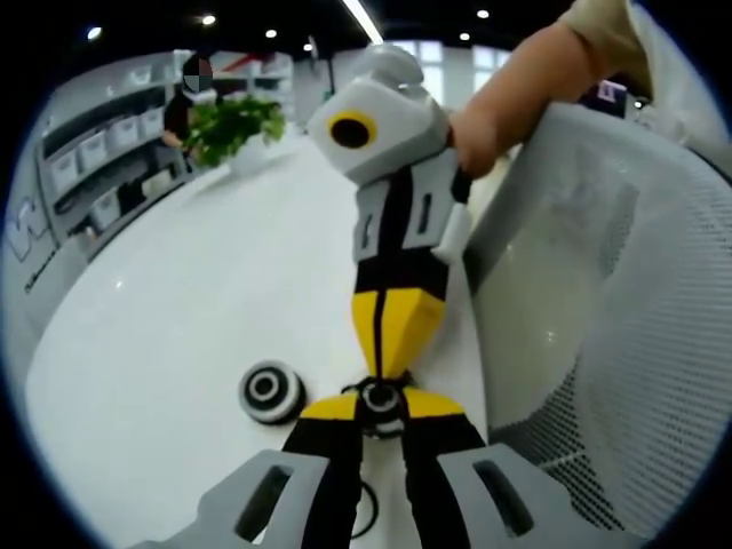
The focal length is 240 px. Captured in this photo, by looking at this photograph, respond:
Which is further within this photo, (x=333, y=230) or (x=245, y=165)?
(x=245, y=165)

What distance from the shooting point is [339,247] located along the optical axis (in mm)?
271

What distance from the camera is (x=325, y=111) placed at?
11.1 centimetres

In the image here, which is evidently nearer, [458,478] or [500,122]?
[458,478]

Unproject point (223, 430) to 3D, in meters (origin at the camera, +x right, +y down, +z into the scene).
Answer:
(-0.104, 0.103, 0.119)

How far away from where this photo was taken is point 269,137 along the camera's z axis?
67.0 centimetres

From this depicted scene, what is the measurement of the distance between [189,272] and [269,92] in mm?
3935

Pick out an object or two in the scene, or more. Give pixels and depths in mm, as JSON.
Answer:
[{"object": "held wheel", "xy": [380, 400], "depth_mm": 121}]

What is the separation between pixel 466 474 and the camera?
0.045 meters

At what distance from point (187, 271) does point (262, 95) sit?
379.3 cm

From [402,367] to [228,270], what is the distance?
0.807 ft

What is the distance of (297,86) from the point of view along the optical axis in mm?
3178

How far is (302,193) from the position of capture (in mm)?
432

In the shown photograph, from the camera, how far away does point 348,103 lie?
0.104 metres

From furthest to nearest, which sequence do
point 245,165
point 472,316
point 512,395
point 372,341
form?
point 245,165
point 472,316
point 512,395
point 372,341

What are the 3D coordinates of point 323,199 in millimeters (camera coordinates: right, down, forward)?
(-88, -138, 394)

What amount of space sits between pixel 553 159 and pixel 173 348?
0.398m

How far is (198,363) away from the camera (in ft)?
0.527
